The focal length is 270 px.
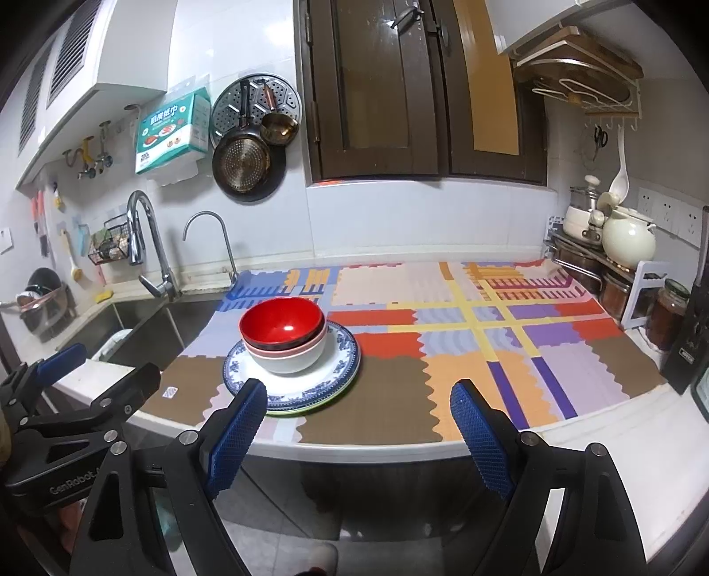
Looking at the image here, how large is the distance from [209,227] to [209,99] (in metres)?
0.401

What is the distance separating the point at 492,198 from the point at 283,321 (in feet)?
2.054

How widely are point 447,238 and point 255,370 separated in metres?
0.593

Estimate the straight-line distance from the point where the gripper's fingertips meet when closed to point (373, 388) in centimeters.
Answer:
24.7

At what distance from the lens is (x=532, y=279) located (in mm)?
623

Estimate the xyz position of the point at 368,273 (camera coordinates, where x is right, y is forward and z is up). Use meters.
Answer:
(0.027, 0.706, 0.082)

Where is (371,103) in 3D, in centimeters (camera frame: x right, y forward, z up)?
(3.3, 58.5, 53.9)

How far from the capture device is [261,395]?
0.103 metres

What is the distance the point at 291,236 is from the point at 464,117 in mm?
603

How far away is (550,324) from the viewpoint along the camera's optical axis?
1.459 ft

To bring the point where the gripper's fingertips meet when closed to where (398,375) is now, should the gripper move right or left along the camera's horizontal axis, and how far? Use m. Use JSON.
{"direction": "right", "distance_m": 0.056}

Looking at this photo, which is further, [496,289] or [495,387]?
[496,289]

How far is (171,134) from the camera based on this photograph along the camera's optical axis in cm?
47.5

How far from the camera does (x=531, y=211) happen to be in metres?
0.650

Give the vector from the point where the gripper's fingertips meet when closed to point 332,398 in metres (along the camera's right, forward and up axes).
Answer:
(-0.034, 0.199, -0.080)

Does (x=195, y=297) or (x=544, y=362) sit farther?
(x=195, y=297)

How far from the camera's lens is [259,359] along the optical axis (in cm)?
34.2

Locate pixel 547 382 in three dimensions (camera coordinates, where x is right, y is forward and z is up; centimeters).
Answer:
(28.0, 32.3, -11.5)

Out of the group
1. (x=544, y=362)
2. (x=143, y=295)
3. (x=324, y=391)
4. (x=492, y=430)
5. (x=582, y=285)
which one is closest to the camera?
(x=492, y=430)

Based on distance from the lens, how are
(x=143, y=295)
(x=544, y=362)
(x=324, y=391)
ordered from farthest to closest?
(x=143, y=295), (x=544, y=362), (x=324, y=391)

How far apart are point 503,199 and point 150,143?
0.991 m

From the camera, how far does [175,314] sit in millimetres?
728

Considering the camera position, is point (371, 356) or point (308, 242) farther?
point (308, 242)

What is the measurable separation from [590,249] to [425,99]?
548 millimetres

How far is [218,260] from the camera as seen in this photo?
0.771 meters

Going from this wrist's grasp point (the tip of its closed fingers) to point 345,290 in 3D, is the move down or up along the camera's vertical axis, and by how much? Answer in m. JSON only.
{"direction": "up", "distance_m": 0.071}

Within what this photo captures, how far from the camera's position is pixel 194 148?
0.511 m
